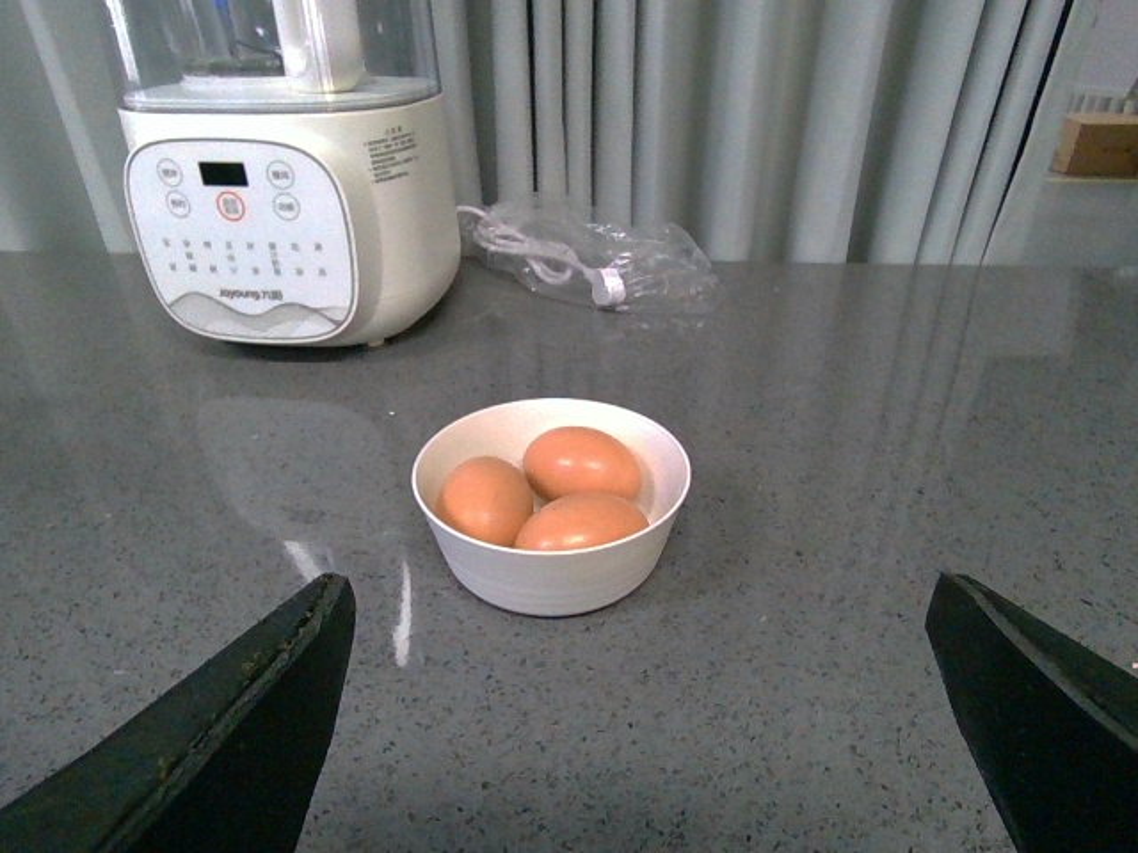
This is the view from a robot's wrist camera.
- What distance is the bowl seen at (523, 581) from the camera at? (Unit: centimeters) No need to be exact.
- I'd estimate 27 centimeters.
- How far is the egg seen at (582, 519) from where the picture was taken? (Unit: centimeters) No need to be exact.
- The egg seen at (582, 519) sits about 28 centimeters away.
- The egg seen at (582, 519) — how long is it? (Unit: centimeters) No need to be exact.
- 5 centimeters end to end.
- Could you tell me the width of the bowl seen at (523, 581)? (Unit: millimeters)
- Around 109 millimeters, I'd say.
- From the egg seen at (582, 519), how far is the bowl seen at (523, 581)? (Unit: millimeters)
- About 33 millimeters.
